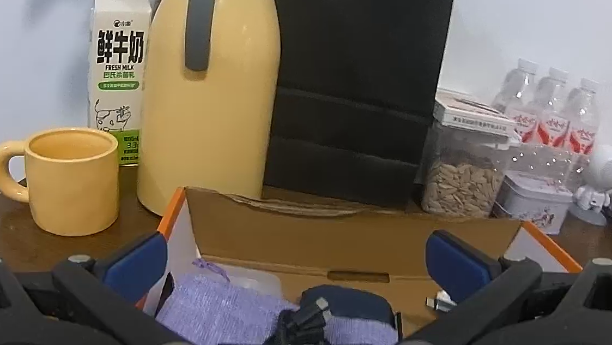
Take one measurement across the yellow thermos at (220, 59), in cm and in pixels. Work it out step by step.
Real size ~ 12.9 cm
Endpoints: (148, 51), (278, 67)
Size in pixels = sqrt((278 - 148)**2 + (67 - 51)**2) = 131 px
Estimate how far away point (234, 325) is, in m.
0.20
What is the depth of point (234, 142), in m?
0.39
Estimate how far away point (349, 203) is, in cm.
50.7
